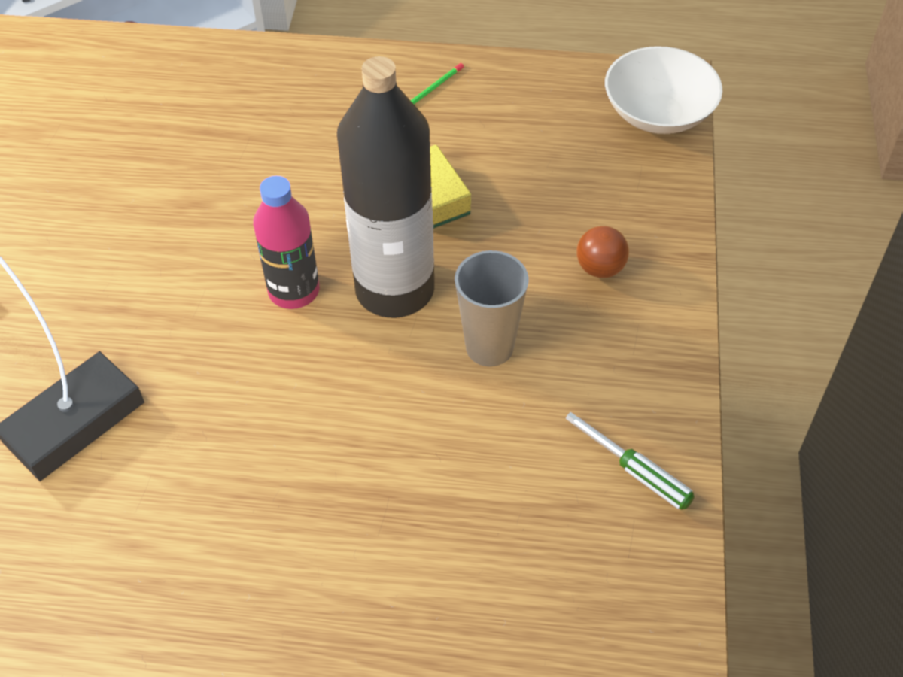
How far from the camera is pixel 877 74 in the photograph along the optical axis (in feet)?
9.167

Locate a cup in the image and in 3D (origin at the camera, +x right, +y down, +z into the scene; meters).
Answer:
(491,288), at (0.041, -0.051, 1.242)

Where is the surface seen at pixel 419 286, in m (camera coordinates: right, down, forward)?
(-0.034, -0.055, 1.274)

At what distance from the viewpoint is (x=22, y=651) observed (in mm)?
1083

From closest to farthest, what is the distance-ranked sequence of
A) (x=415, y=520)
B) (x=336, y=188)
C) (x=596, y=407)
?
(x=415, y=520), (x=596, y=407), (x=336, y=188)

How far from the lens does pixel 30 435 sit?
117.9cm

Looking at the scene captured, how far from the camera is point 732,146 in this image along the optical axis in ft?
9.057

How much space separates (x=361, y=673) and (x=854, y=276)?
1.783 metres

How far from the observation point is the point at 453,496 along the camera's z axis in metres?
1.172

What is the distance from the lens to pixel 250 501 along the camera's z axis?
3.841 feet

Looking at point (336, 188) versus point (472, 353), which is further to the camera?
point (336, 188)

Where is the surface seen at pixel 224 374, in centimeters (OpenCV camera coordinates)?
(-23.6, 3.8, 125.9)

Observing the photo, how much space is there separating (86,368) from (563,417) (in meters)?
0.487

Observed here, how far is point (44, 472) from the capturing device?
118.0 cm

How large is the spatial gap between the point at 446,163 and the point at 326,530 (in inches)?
18.32

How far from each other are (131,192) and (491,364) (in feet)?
1.596

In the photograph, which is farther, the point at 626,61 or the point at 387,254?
the point at 626,61

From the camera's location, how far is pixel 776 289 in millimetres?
2513

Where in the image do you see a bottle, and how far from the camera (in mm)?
(285, 246), 1227 mm
